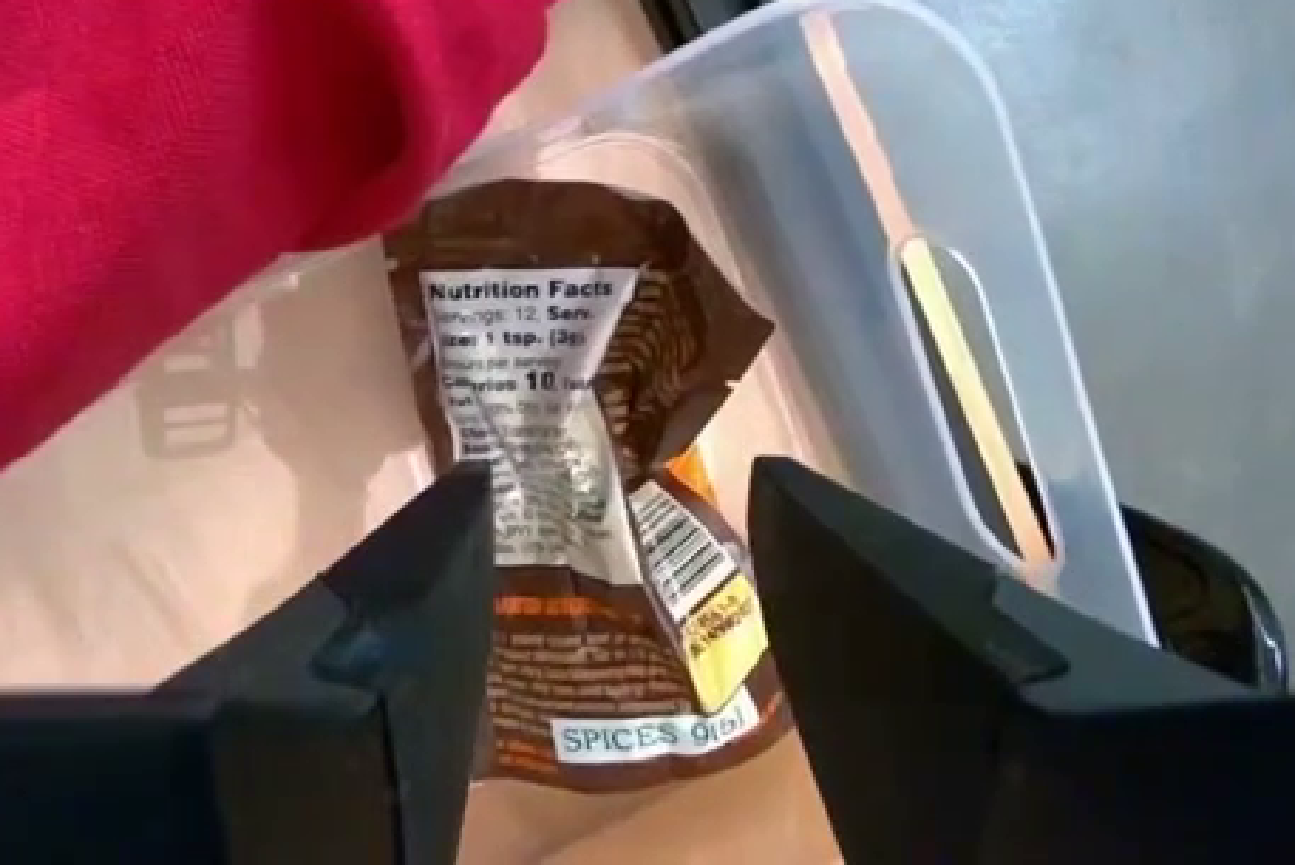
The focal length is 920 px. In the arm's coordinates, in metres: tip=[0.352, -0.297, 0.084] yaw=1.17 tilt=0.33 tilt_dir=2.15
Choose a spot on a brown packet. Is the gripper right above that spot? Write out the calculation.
Brown packet: at (570, 497)
Where the gripper would land: (516, 423)
Error right in the image ≈ 0.009 m
Error up in the image ≈ -0.014 m
Image right, in the arm's axes = (cos(yaw), sin(yaw)) = (cos(1.17), sin(1.17)) = (0.390, 0.921)
Image up, in the arm's axes = (-sin(yaw), cos(yaw)) = (-0.921, 0.390)
Move = error right × image right + error up × image up = 0.009 × (0.390, 0.921) + (-0.014) × (-0.921, 0.390) = (0.016, 0.003) m
Goal = tip + move = (0.352, -0.297) + (0.016, 0.003) = (0.368, -0.294) m
Distance to move = √(0.016² + 0.003²) = 0.016 m
Lined up (within 0.02 m)? 0.016 < 0.02, so yes
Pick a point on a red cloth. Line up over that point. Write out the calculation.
Red cloth: at (46, 100)
Where the gripper would land: (516, 423)
Error right in the image ≈ -0.057 m
Error up in the image ≈ 0.043 m
Image right, in the arm's axes = (cos(yaw), sin(yaw)) = (cos(1.17), sin(1.17)) = (0.390, 0.921)
Image up, in the arm's axes = (-sin(yaw), cos(yaw)) = (-0.921, 0.390)
Move = error right × image right + error up × image up = -0.057 × (0.390, 0.921) + 0.043 × (-0.921, 0.390) = (-0.062, -0.036) m
Goal = tip + move = (0.352, -0.297) + (-0.062, -0.036) = (0.290, -0.333) m
Distance to move = √((-0.062)² + (-0.036)²) = 0.072 m
Lined up already (within 0.02 m)? 0.072 ≥ 0.02, so no
